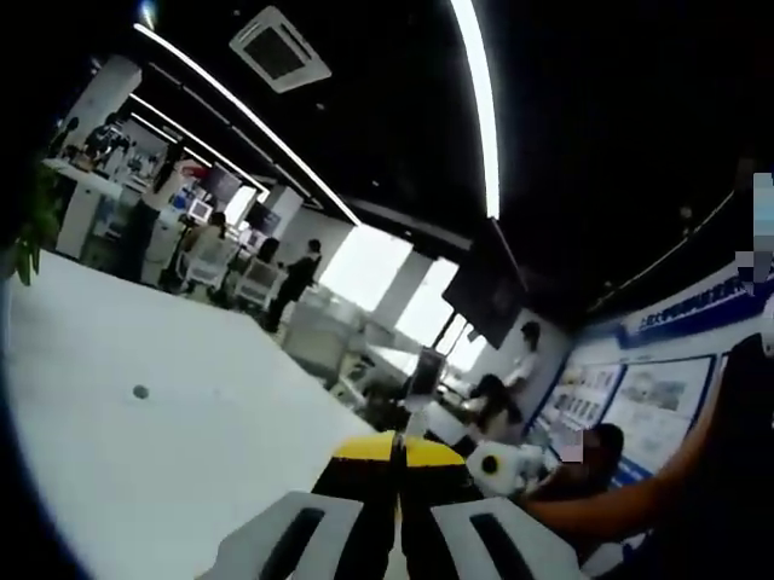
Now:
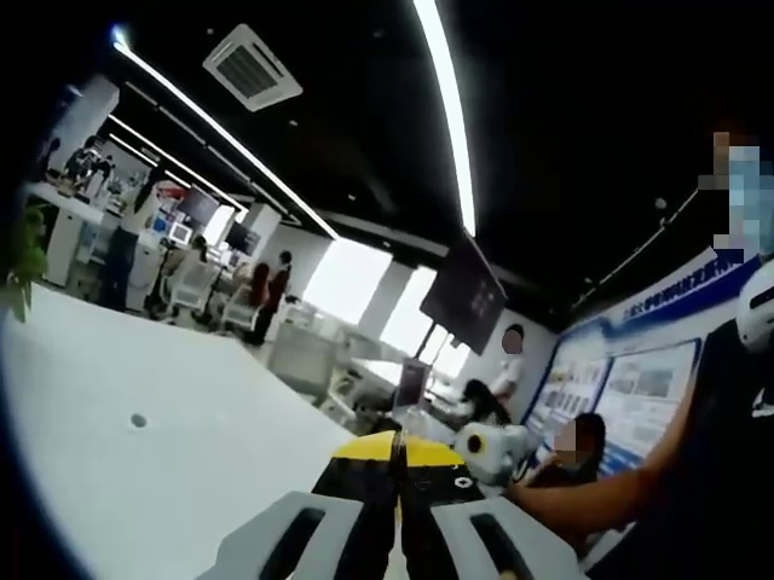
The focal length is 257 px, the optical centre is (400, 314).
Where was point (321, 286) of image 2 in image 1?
[339, 271]
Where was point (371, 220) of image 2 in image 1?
[395, 208]
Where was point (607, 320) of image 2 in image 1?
[623, 327]
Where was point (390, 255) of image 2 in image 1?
[410, 245]
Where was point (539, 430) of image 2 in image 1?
[546, 432]
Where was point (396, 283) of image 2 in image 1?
[414, 273]
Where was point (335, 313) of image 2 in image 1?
[352, 299]
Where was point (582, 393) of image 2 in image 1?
[592, 398]
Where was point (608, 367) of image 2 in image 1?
[621, 375]
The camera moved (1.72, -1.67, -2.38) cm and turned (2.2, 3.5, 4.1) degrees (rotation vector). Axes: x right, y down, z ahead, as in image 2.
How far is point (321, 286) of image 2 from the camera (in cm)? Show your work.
Match in image 1: (339, 271)
Lens distortion: small
Corrected for the turn = (339, 271) rotated by (-2.2, -3.5, -4.1) degrees = (320, 286)
Parallax in x = 320 - 321 = -1 px, too small to triangulate
Depth by eye ≈ 564.3 cm
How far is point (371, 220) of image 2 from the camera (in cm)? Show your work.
Match in image 1: (395, 208)
Lens distortion: small
Corrected for the turn = (395, 208) rotated by (-2.2, -3.5, -4.1) degrees = (372, 220)
Parallax in x = 372 - 371 = 1 px, too small to triangulate
Depth by eye ≈ 452.3 cm
